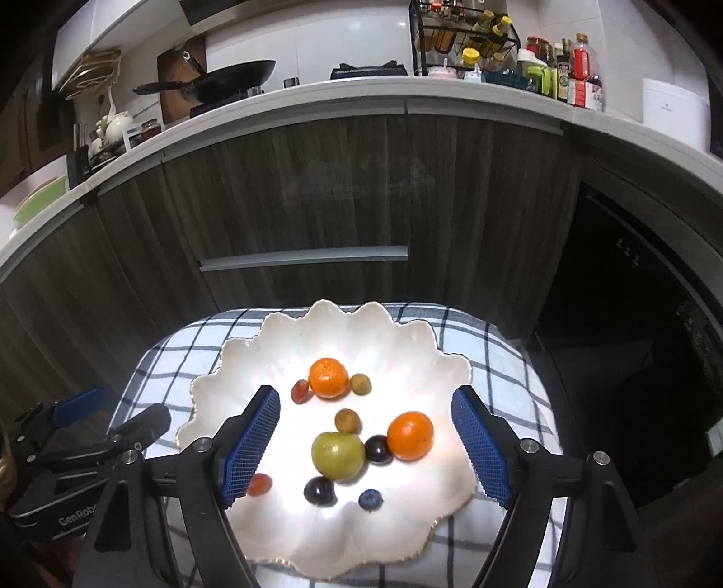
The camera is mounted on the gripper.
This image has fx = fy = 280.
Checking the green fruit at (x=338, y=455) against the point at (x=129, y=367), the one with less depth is the green fruit at (x=338, y=455).
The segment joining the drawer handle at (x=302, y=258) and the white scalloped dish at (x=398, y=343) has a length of 445 millimetres.
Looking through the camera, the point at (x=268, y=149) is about 490 millimetres away.
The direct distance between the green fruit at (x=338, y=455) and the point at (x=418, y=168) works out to 528 millimetres.
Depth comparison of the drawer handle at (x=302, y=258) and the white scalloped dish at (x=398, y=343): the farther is the drawer handle.
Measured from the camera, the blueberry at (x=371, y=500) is 201 millimetres away.
